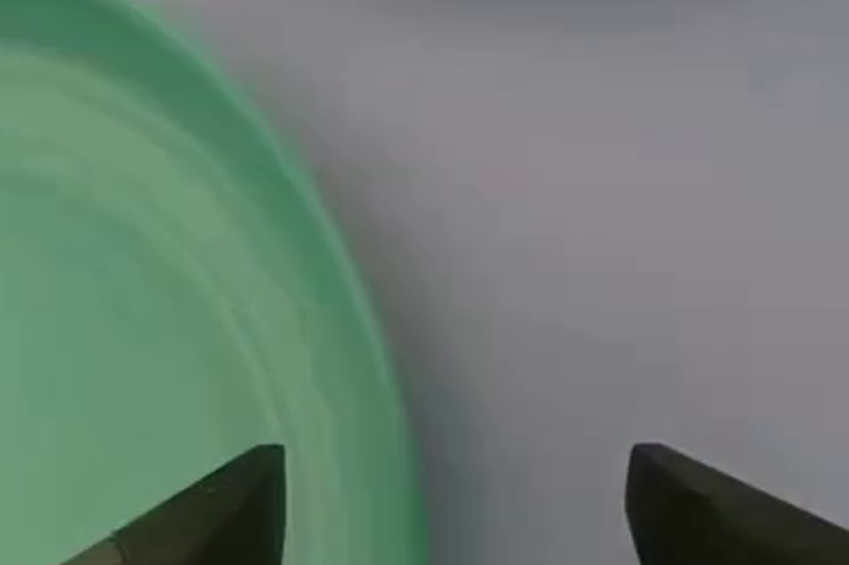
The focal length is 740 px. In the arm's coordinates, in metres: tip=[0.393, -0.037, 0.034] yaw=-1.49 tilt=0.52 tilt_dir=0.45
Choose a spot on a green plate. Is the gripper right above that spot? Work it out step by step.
Green plate: pixel (12, 300)
Going straight down, the gripper lands at: (480, 482)
Error right in the picture ≈ -0.110 m
Error up in the picture ≈ 0.043 m
Picture right, in the arm's axes = (cos(yaw), sin(yaw)) = (cos(-1.49), sin(-1.49)) = (0.081, -0.997)
Picture up, in the arm's axes = (-sin(yaw), cos(yaw)) = (0.997, 0.081)
Move = error right × picture right + error up × picture up = -0.110 × (0.081, -0.997) + 0.043 × (0.997, 0.081) = (0.034, 0.113) m
New position = tip + move = (0.393, -0.037) + (0.034, 0.113) = (0.427, 0.076) m
Distance to move = √(0.034² + 0.113²) = 0.118 m
Lined up (within 0.02 m)? 0.118 ≥ 0.02, so no
